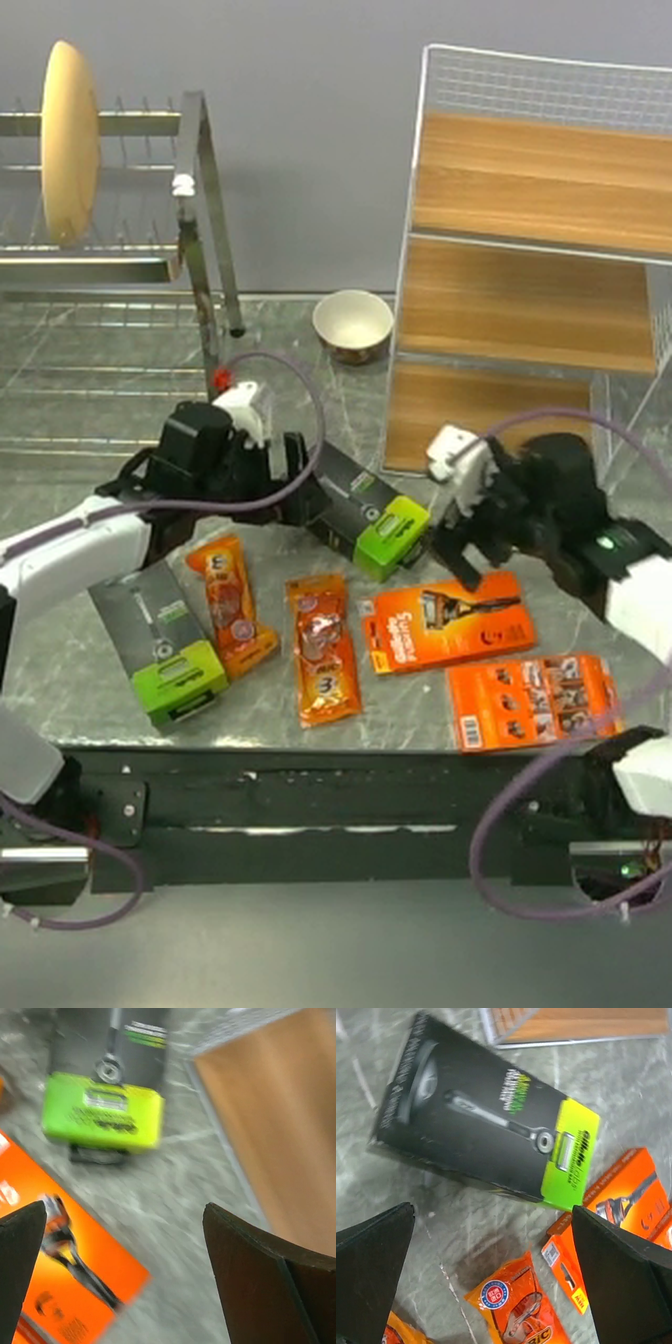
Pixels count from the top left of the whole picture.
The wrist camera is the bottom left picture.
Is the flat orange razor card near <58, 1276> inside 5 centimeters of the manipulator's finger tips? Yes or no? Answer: No
